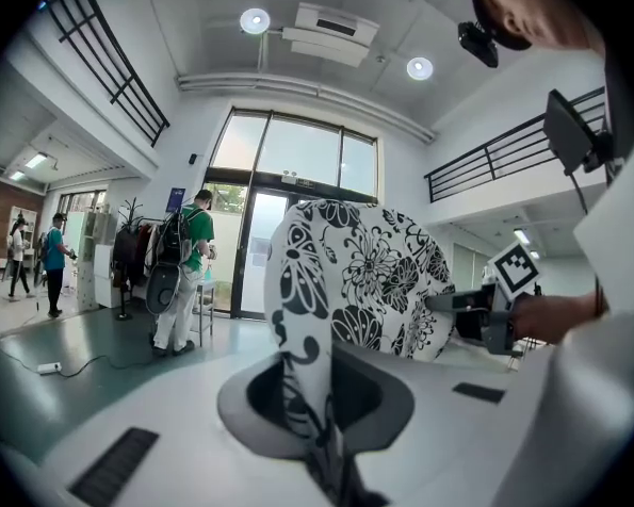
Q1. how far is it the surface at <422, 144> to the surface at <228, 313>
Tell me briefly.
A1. Looks like 17.8 feet.

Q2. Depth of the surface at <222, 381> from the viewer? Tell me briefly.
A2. Roughly 3.1 feet.

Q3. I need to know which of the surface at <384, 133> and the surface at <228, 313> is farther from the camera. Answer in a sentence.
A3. It's the surface at <384, 133>.

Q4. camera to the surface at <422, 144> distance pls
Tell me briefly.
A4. Maybe 10.2 feet.

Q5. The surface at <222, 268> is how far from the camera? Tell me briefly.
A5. 7.4 feet from the camera.

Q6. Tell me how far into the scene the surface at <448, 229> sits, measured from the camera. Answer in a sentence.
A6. The surface at <448, 229> sits about 10.3 feet away.

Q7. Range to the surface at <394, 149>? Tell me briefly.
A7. Roughly 9.5 feet from the viewpoint.

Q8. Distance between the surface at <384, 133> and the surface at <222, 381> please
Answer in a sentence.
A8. I get 15.2 feet.

